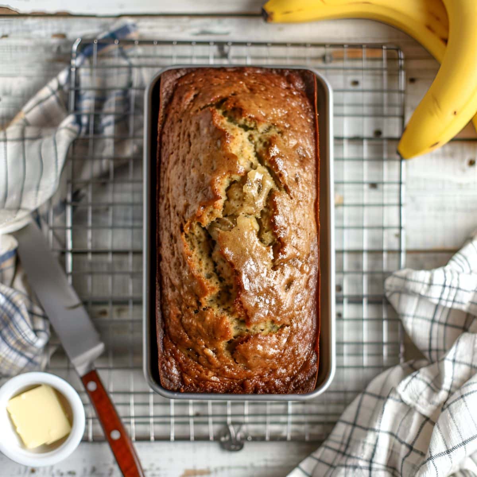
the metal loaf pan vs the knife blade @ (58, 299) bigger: the metal loaf pan
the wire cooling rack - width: 29 cm
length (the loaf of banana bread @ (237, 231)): 21 cm
